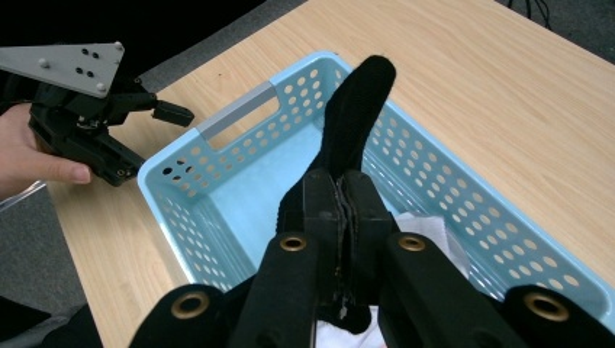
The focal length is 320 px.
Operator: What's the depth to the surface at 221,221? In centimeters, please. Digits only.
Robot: 32.4
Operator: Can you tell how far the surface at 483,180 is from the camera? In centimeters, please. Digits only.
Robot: 22.5
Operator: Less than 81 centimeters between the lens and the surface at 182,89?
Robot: Yes
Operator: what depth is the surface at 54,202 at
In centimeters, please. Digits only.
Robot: 36.2
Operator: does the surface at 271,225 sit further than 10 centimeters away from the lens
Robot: Yes
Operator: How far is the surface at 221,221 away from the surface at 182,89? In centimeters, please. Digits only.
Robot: 20.3
